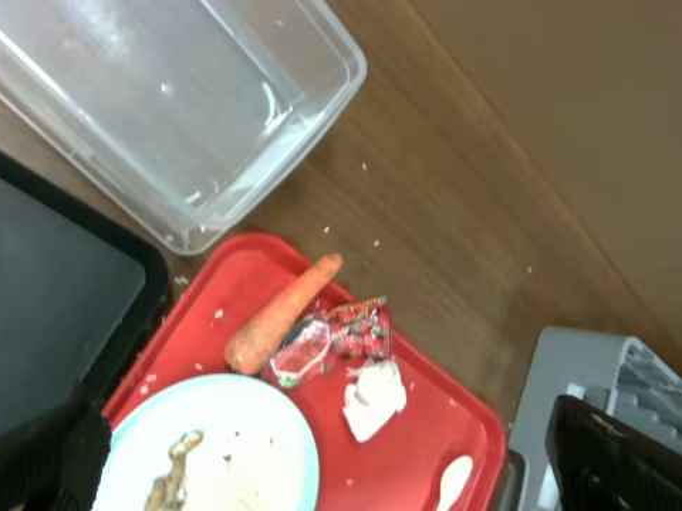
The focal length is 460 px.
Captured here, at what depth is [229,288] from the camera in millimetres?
382

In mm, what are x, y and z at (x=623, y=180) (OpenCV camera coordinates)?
(353, -93, 581)

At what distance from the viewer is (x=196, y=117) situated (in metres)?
0.38

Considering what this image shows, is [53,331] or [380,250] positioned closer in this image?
[53,331]

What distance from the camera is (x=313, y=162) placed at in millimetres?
441

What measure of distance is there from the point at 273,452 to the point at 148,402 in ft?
0.38

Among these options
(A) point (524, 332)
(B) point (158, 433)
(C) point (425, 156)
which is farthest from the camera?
(A) point (524, 332)

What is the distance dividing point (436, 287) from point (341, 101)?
9.97 inches

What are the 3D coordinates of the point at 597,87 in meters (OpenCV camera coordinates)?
(0.275, -0.181, 0.498)

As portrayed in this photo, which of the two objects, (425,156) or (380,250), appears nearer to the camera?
(380,250)

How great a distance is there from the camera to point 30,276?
0.31 meters

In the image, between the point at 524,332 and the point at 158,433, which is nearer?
the point at 158,433

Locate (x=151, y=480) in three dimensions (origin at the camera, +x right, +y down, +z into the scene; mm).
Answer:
(-140, 166, 334)

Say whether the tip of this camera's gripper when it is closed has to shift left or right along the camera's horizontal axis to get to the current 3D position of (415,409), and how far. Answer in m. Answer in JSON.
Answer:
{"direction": "right", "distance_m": 0.081}

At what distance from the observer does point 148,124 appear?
35.7 cm

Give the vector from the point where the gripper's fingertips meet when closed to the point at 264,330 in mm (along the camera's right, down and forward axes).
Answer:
(-57, 25, 269)

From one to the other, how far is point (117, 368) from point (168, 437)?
67 millimetres

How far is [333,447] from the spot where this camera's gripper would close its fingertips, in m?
0.36

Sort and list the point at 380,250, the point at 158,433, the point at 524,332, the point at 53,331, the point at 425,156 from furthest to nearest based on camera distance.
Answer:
the point at 524,332, the point at 425,156, the point at 380,250, the point at 158,433, the point at 53,331

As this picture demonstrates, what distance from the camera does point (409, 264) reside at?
496mm

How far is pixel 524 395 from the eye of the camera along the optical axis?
0.58 meters

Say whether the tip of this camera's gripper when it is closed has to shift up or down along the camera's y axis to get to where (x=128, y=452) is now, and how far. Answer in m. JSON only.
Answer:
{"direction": "down", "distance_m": 0.108}

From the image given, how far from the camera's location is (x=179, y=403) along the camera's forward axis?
345 millimetres

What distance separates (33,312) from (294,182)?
0.23 m

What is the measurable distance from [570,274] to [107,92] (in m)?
0.60

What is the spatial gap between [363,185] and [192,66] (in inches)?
7.57

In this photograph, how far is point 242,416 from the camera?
14.62 inches
